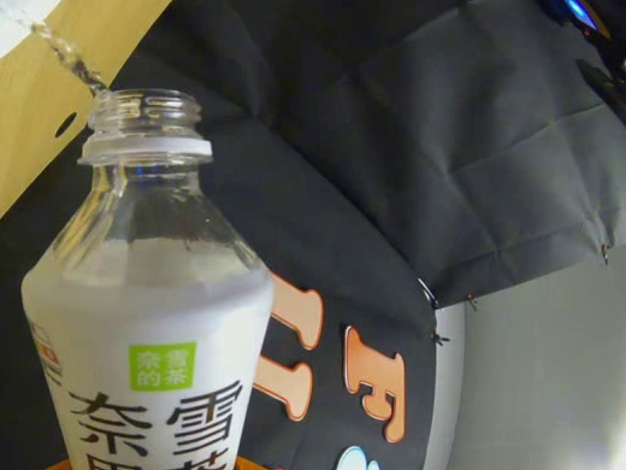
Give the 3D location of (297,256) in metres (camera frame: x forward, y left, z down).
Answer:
(0.734, 0.029, 0.045)

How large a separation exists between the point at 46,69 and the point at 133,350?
0.29 m

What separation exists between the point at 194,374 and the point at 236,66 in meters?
0.84

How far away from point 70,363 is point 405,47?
107.1 cm

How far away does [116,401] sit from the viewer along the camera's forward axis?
0.199 ft

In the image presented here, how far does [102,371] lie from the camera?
0.06 metres

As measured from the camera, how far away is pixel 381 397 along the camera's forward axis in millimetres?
779

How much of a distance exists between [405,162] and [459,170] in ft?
0.63

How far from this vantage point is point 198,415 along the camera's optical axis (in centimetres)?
6.9

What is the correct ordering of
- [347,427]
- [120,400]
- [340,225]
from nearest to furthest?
[120,400] < [347,427] < [340,225]

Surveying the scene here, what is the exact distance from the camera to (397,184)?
3.045ft

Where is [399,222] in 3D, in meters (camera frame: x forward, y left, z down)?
(0.981, -0.227, -0.041)

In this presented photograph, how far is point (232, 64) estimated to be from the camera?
2.515 ft

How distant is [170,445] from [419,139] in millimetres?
960

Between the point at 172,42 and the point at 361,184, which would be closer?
the point at 172,42

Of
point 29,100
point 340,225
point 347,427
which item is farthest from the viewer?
point 340,225

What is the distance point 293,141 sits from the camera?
85.1 centimetres

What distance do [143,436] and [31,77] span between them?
280 mm

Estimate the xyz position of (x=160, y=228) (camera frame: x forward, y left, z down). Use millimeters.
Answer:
(72, 30, -2)

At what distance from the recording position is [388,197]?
93.7 centimetres

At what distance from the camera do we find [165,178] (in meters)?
0.08

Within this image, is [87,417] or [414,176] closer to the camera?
[87,417]

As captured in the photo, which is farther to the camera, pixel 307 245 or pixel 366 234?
pixel 366 234
